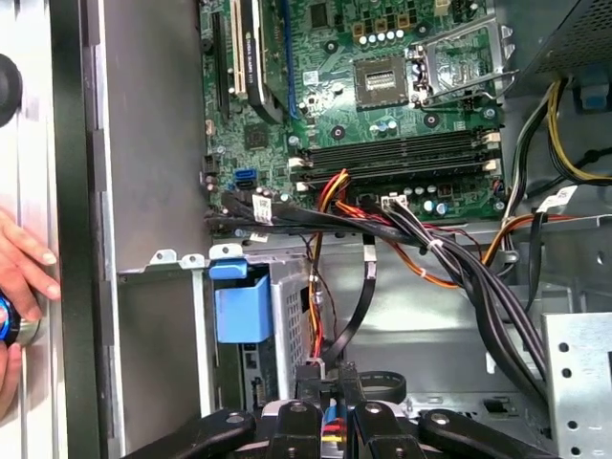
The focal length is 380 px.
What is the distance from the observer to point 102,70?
7.53 inches

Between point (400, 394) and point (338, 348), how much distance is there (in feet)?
0.317

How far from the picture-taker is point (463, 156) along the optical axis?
11.29 inches

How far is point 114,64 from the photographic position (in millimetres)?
222

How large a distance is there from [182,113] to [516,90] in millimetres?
260

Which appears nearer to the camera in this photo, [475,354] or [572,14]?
[572,14]

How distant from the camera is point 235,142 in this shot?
1.095 feet

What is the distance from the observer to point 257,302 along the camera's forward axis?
0.592 ft

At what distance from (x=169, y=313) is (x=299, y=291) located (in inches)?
3.92

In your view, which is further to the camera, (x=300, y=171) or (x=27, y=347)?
(x=27, y=347)

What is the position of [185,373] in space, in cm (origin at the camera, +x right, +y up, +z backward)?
(-8.7, -10.3, -27.9)

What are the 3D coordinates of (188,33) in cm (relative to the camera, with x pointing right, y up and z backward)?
(-10.1, 17.5, -32.9)

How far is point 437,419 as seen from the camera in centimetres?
10.6

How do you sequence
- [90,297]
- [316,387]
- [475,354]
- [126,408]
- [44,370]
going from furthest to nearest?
[44,370] > [475,354] > [126,408] > [90,297] > [316,387]

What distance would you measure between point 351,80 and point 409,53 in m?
0.050

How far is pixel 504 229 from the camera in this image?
0.263 m

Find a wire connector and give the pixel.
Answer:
(319, 374)

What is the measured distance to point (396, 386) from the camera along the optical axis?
180 mm
